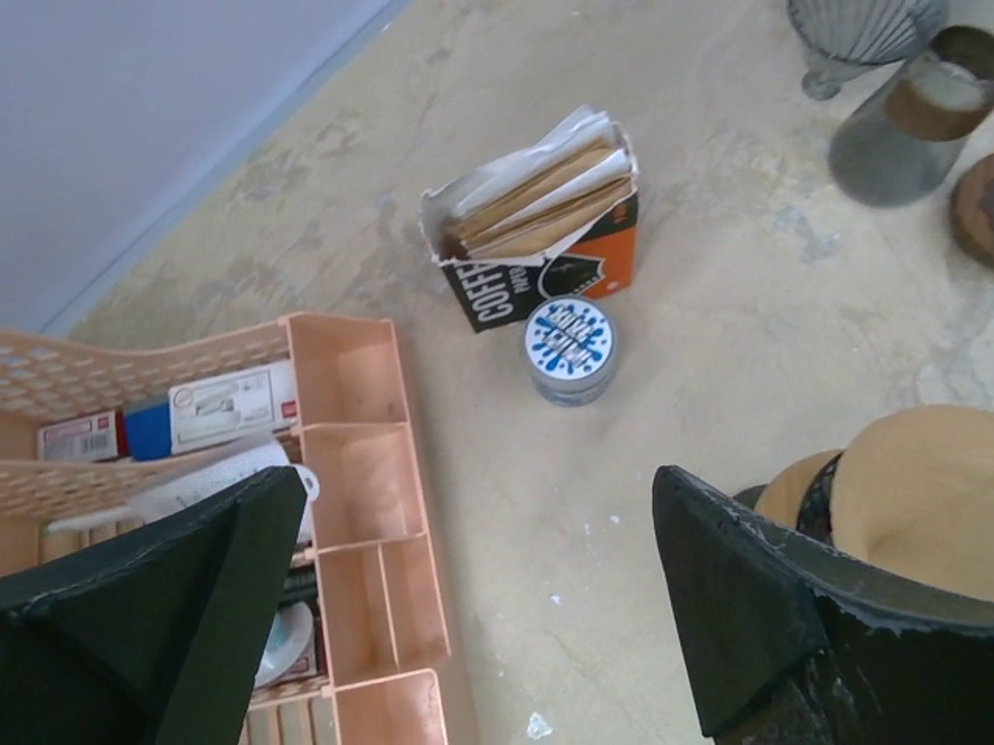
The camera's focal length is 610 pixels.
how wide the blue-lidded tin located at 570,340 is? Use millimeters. 60 millimeters
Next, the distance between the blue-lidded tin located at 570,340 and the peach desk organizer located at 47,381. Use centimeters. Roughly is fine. 37 centimeters
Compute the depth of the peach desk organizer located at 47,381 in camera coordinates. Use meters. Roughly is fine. 0.43 meters
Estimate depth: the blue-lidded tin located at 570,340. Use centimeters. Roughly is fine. 41 centimeters
